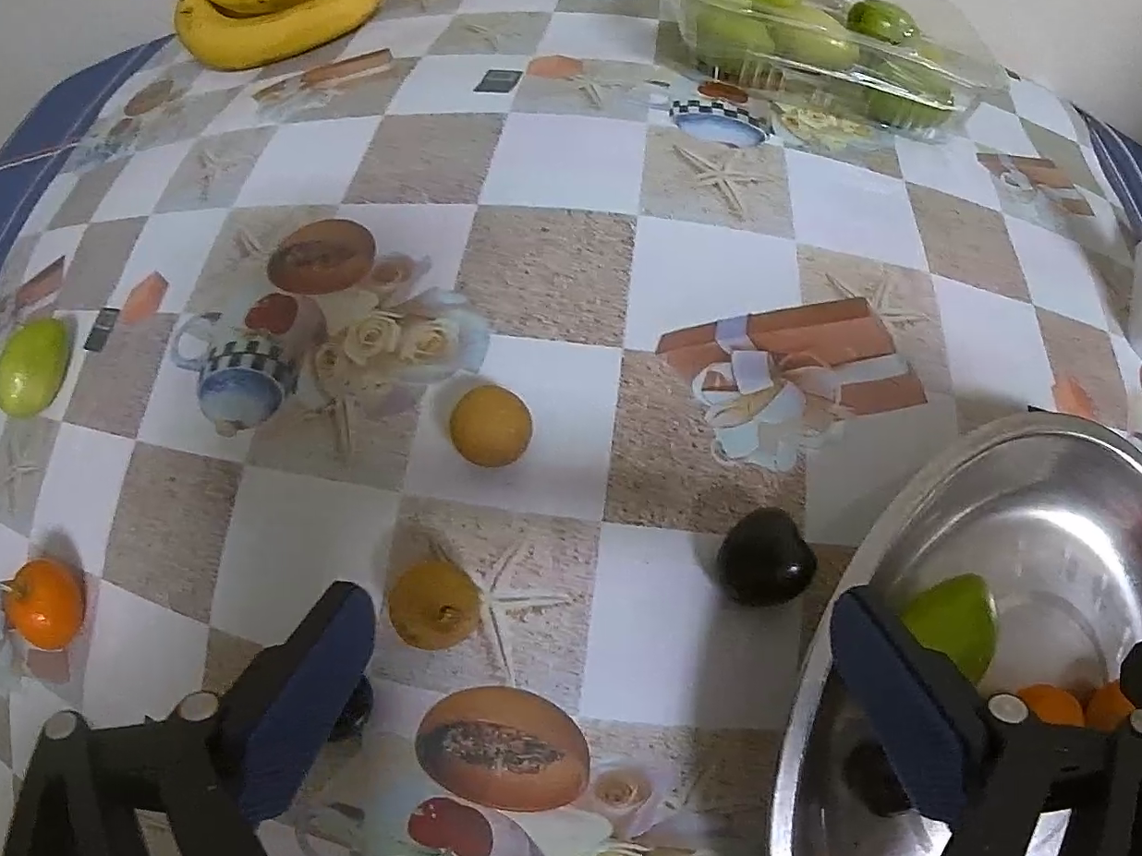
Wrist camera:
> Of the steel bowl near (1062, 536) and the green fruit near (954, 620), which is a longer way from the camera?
steel bowl
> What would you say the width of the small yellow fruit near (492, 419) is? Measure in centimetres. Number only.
2.5
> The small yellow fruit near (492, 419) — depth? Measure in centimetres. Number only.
16.8
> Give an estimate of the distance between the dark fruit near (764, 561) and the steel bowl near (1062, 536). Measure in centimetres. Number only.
14.3
